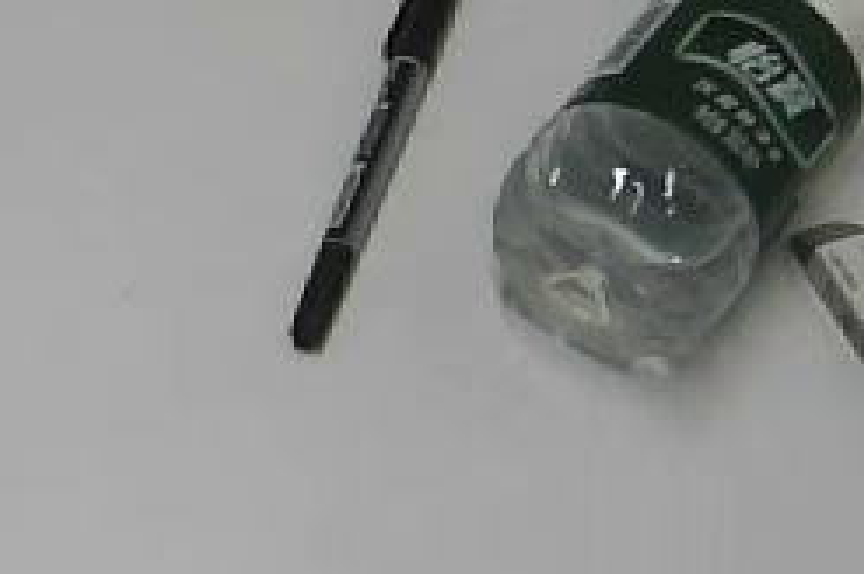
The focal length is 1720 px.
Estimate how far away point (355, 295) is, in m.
0.42
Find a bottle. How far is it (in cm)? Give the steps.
Position in the image: (711, 124)
Edges: (638, 16), (832, 160)
Size in the image = √((832 − 638)² + (160 − 16)²) = 242 px
True size ≈ 5.6 cm
Depth = focal length × true size ÷ size in the image = 1720 × 5.6 ÷ 242 = 39.8 cm
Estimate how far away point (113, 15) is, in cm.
47.1
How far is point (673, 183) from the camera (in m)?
0.38
